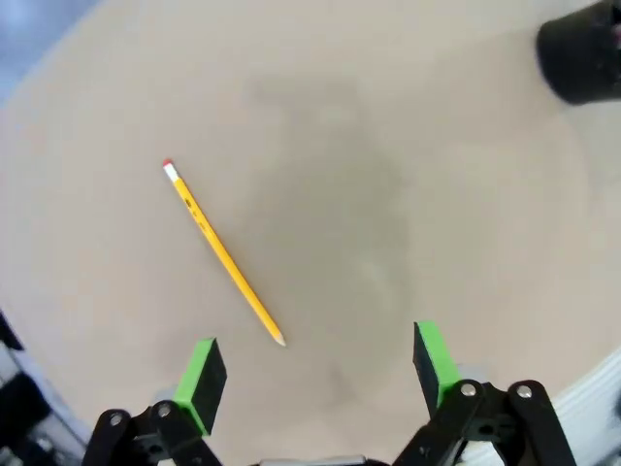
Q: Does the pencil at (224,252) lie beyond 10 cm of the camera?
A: Yes.
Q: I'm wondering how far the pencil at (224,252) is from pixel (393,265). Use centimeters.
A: 13.6
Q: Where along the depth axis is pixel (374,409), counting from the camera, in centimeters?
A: 32.0
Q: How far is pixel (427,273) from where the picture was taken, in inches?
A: 11.1
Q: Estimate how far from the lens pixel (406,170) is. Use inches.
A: 10.2
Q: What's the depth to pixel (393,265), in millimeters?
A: 280
